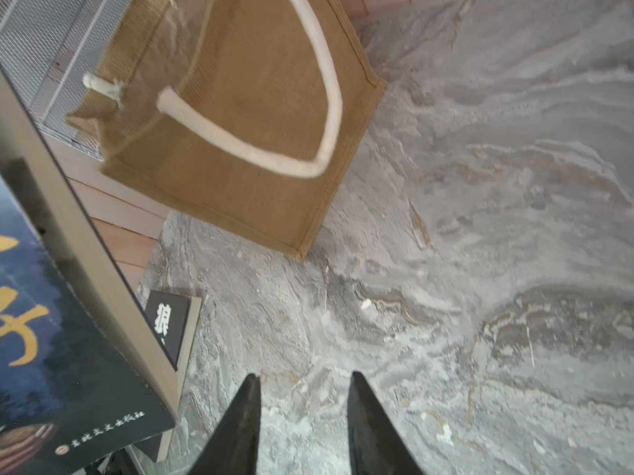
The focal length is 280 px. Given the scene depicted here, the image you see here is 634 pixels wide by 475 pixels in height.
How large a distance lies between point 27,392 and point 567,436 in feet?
1.06

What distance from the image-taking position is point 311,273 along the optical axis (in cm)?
35.9

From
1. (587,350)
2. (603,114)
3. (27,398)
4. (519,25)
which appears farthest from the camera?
(519,25)

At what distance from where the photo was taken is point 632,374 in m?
0.20

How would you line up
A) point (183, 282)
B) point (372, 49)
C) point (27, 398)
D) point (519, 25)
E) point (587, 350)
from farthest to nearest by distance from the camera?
point (183, 282), point (372, 49), point (519, 25), point (587, 350), point (27, 398)

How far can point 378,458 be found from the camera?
63 mm

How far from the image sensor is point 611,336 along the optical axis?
0.21 m

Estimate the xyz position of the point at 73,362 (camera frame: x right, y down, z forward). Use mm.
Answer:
(-112, 53, 126)

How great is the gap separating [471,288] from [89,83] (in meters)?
0.43

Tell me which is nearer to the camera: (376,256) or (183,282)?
(376,256)

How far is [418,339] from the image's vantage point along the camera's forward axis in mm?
271

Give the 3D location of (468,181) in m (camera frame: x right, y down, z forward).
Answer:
(0.151, -0.053, 0.286)

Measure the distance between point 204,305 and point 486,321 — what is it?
15.55 inches

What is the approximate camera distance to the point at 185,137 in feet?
0.66

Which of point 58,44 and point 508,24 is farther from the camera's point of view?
point 58,44

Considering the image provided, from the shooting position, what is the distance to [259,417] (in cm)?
8.9

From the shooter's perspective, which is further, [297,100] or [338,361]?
[338,361]

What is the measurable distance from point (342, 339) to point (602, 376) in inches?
7.95

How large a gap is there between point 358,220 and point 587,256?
0.20 m

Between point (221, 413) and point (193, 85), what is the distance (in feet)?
1.21

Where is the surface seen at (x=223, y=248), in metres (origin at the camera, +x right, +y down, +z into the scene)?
(-0.160, 0.017, 0.472)

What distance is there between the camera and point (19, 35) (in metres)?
0.39

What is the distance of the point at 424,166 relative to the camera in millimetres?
316
